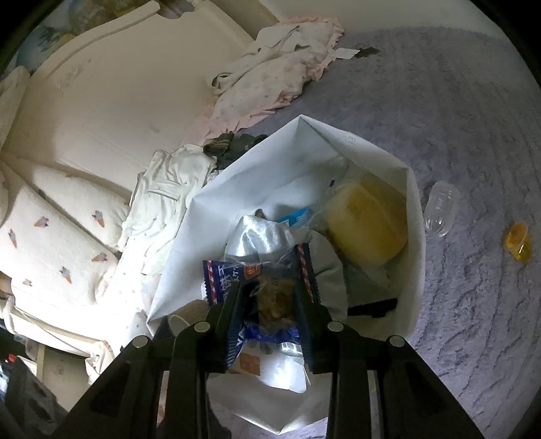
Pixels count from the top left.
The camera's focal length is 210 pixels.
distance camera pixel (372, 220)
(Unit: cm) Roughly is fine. I'd say 17 cm.
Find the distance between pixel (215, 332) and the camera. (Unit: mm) 76 mm, roughly.
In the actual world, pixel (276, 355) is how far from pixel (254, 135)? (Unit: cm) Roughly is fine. Approximately 49 cm.
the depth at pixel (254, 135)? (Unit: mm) Roughly 494 mm.
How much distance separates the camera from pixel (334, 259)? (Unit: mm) 170 mm.
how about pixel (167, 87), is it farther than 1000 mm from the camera no
